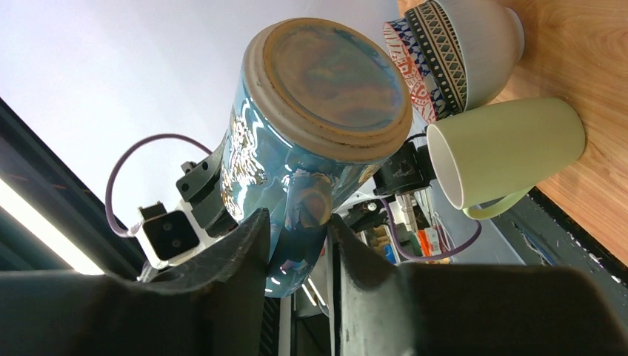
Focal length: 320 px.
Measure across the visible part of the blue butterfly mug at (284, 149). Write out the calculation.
Actual span ≈ 12.4 cm
Endpoints: (235, 219), (365, 38)
Span in the image = √((365 − 235)² + (219 − 38)²) = 223 px
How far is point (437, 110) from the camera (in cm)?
28.8
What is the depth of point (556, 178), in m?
0.300
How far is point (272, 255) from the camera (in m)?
0.134
